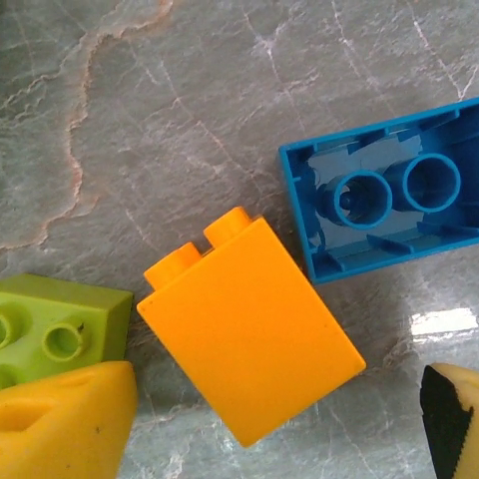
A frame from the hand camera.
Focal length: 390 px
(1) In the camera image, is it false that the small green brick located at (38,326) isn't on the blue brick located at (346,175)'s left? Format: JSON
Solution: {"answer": "yes"}
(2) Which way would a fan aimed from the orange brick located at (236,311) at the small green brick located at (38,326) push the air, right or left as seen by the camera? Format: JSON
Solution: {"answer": "left"}
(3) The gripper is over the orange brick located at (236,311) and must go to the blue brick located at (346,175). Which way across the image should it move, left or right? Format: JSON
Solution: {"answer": "right"}
